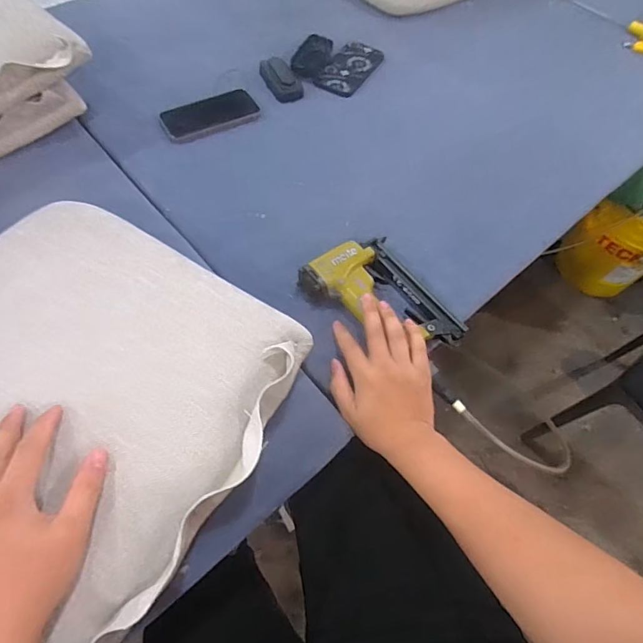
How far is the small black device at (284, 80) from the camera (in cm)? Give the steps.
Endpoints: (265, 59), (297, 100)
Real span ~ 9.7 cm
Span in the image = sqrt((297 - 265)**2 + (100 - 59)**2) = 52 px
Focal length ~ 440 px
Distance from the camera = focal length * real span / span in the image = 440 * 9.7 / 52 = 82.1 cm
